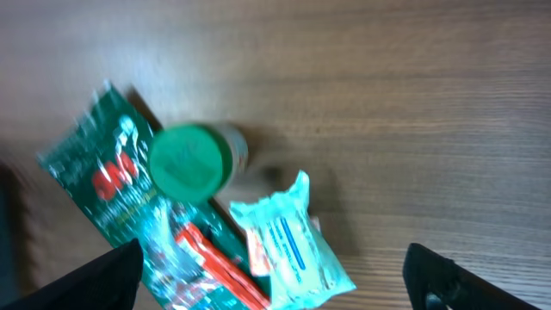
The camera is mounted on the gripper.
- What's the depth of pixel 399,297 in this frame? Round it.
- 12 in
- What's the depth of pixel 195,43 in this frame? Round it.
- 12 in
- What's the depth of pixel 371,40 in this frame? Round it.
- 10 in
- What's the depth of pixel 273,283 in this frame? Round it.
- 10 in
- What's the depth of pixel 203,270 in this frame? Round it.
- 12 in
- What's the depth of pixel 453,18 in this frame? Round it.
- 10 in
